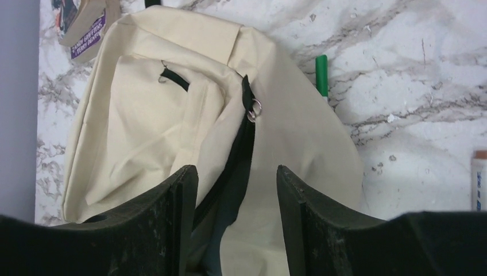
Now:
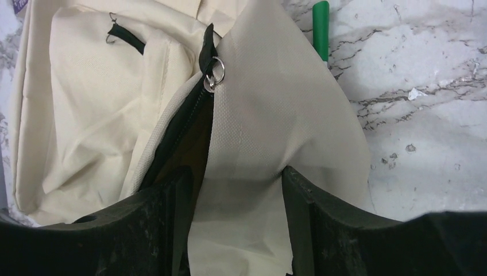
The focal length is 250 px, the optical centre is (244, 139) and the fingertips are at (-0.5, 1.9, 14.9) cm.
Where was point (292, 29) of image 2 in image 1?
[299, 74]
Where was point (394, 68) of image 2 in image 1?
[375, 100]
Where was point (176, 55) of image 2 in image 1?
[212, 92]
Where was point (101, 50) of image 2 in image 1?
[154, 87]
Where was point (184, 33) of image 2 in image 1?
[218, 75]
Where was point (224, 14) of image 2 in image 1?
[248, 62]
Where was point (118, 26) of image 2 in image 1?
[168, 70]
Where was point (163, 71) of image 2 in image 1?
[202, 103]
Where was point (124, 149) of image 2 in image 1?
[164, 164]
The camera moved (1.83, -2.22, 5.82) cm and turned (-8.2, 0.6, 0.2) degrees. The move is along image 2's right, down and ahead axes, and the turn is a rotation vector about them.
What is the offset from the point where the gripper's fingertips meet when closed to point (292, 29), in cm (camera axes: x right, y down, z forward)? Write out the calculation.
Match in image 1: (299, 74)
Lens distortion: small
Corrected for the turn = (299, 74) rotated by (8.2, -0.6, -0.2) degrees = (299, 34)
Disparity in x = 299 - 292 = 7 px, too small to triangulate
Depth by eye ~ 15.1 cm
Right of the camera = (x - centre x) * depth / focal length = (292 - 244) * 15.1 / 250 = 2.9 cm
Down from the camera = (y - centre y) * depth / focal length = (29 - 139) * 15.1 / 250 = -6.6 cm
Offset = (right, down, depth) - fingertips = (2.9, -6.6, 15.1) - (-0.5, 1.9, 14.9) = (3.4, -8.5, 0.2) cm
Between the fingers? no
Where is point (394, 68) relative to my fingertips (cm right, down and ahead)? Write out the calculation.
Match in image 1: (375, 100)
Lens distortion: small
Corrected for the turn = (375, 100) rotated by (8.2, -0.6, -0.2) degrees = (376, 62)
Disparity in x = 376 - 394 = -18 px
Pixels from centre = 376 - 244 = 132 px
Depth = (focal length * move right - pixels from centre * move ahead) / disparity = (250 * 1.83 - 132 * 5.82) / (-18) = (457.5 - 768.24) / (-18) = -310.74 / (-18) = 17.3 cm
Right of the camera = (x - centre x) * depth / focal length = (394 - 244) * 17.3 / 250 = 10.4 cm
Down from the camera = (y - centre y) * depth / focal length = (68 - 139) * 17.3 / 250 = -4.9 cm
Offset = (right, down, depth) - fingertips = (10.4, -4.9, 17.3) - (-0.5, 1.9, 14.9) = (10.9, -6.8, 2.4) cm
Between the fingers? no
